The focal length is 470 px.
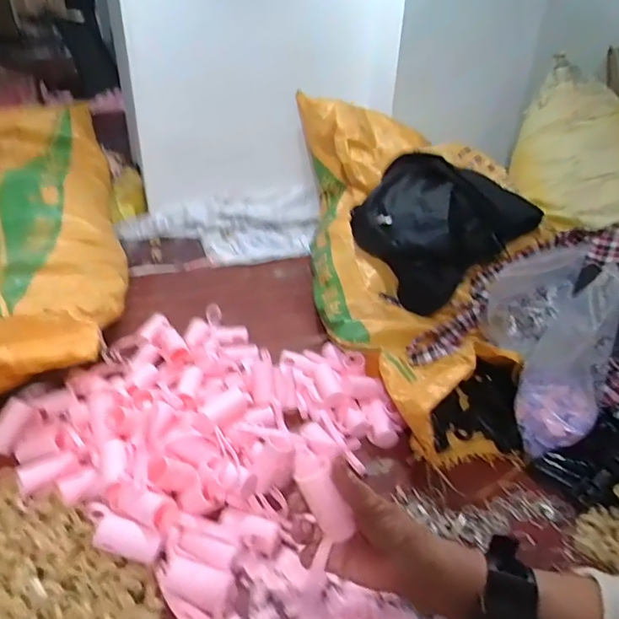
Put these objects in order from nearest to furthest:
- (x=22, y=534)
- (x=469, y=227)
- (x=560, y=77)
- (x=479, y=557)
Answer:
(x=479, y=557), (x=22, y=534), (x=469, y=227), (x=560, y=77)

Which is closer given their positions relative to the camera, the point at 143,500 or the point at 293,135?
the point at 143,500

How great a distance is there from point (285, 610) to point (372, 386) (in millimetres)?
302

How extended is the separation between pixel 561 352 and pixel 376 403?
0.274 meters

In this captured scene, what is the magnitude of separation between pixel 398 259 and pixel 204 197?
605 millimetres

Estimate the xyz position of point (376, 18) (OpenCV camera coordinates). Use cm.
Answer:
(14.5, -63.2, 102.4)

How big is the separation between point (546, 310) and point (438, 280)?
15.6 centimetres

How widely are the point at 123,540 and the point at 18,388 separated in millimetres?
330

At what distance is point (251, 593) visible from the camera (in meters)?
0.470

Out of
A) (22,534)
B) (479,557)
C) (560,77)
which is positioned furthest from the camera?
(560,77)

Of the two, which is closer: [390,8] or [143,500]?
[143,500]

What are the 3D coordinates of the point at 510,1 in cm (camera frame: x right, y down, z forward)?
(52.0, -79.7, 122.2)

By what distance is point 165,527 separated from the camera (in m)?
0.487

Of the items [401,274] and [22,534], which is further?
[401,274]

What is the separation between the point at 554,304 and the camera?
2.234 feet

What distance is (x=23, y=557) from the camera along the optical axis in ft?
1.477

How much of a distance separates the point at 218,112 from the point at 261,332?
0.577m

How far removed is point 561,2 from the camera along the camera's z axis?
41.42 inches

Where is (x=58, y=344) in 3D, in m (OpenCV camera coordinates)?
(-0.308, 0.043, 0.580)

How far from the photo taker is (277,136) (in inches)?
46.02

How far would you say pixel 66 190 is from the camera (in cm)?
96.6

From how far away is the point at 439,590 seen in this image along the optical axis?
1.158 feet

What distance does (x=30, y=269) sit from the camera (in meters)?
0.717
